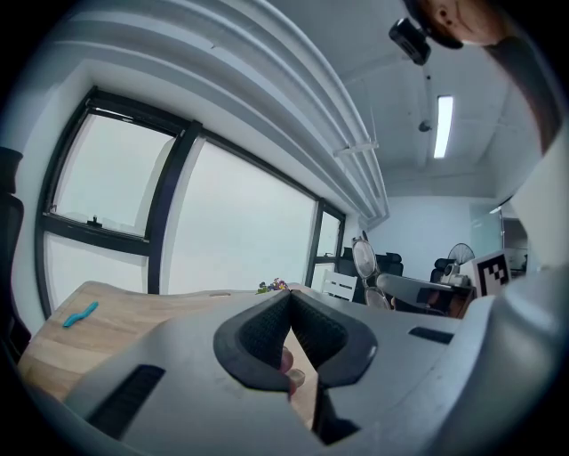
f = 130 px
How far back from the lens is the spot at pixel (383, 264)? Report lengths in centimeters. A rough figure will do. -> Around 203 cm.
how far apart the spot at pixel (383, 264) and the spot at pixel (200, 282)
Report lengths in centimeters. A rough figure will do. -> Around 266 cm.
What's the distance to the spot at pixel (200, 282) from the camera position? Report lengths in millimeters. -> Around 897 mm.
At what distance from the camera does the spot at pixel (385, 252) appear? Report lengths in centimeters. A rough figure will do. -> Around 261 cm.
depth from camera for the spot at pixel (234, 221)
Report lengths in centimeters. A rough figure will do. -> Around 109 cm.
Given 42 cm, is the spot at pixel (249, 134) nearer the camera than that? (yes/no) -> No.
